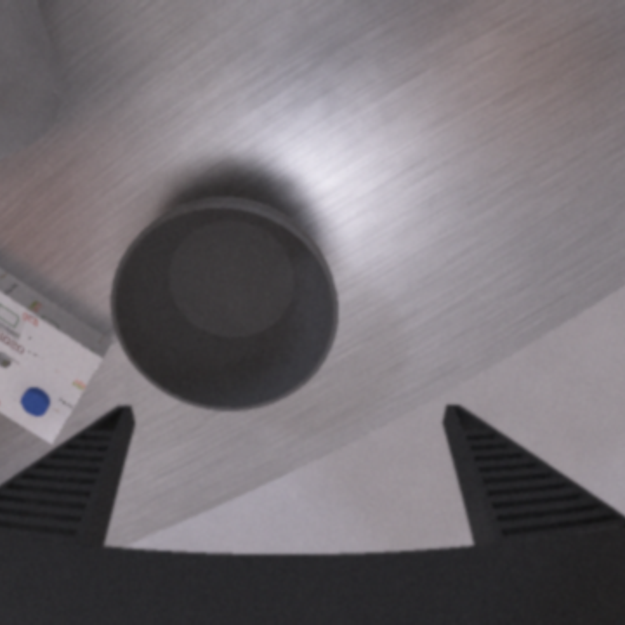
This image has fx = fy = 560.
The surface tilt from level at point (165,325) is 53°.
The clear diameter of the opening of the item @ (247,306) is 5 inches.
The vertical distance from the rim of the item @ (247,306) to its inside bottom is 2 inches.
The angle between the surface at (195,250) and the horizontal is 0°.
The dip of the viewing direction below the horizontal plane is 65°.
